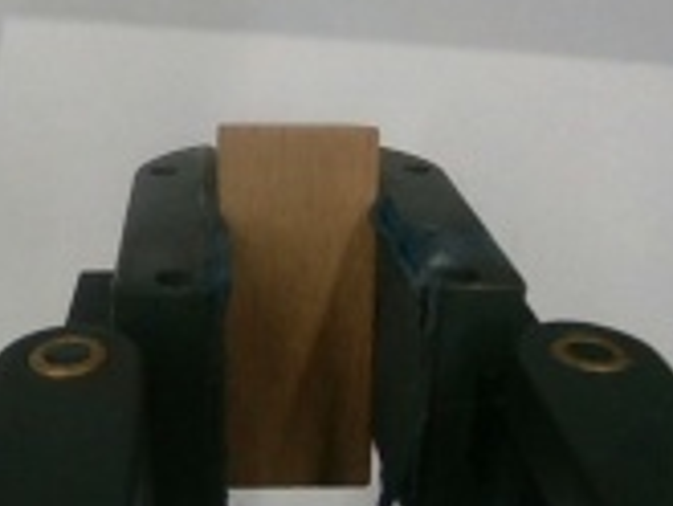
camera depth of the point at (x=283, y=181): 0.094 m
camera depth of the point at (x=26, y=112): 0.164 m
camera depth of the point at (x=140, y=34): 0.169 m
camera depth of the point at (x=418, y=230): 0.089 m
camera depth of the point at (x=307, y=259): 0.095 m
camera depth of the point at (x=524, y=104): 0.170 m
